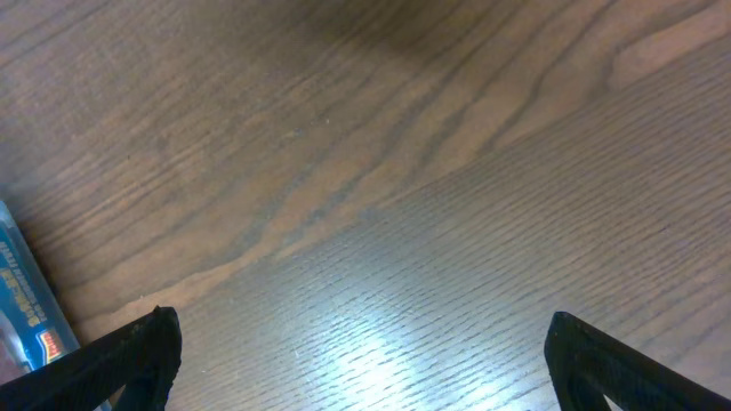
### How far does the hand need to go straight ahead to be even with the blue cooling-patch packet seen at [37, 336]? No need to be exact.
11 cm

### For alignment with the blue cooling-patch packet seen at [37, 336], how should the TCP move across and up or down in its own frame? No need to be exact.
Left 21 cm and down 10 cm

